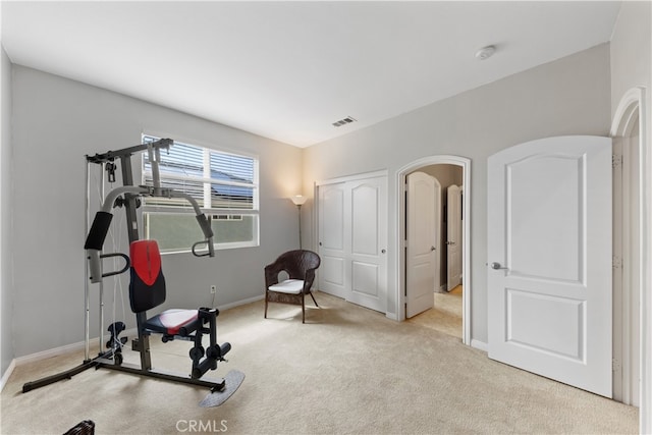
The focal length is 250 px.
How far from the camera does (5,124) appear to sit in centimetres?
221

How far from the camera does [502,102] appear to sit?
258cm

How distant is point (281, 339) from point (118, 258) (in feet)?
6.88

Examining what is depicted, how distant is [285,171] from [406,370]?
12.0 ft

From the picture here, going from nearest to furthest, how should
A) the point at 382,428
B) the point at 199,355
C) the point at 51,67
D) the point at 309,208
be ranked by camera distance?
the point at 382,428 → the point at 199,355 → the point at 51,67 → the point at 309,208

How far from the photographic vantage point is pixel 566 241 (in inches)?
84.1

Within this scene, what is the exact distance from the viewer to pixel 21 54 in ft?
7.29

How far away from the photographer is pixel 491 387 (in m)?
2.09

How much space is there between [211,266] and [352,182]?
2.53 metres

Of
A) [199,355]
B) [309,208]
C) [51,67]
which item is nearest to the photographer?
[199,355]

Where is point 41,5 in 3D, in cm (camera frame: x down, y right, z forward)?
(-142, -191, 171)

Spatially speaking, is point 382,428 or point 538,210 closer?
point 382,428

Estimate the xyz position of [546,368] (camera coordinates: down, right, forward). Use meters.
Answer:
(1.32, 1.93, 2.22)

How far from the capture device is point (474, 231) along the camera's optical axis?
9.11 feet

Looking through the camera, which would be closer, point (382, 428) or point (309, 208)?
point (382, 428)

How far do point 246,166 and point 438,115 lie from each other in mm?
2993

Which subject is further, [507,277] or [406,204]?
[406,204]

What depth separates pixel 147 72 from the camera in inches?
99.0

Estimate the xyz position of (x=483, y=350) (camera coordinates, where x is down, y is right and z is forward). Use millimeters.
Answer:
(1402, 1653, 2666)

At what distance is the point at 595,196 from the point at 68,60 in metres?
4.66

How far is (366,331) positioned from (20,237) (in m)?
3.67

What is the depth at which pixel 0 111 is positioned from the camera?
2.06m

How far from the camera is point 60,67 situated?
7.95ft
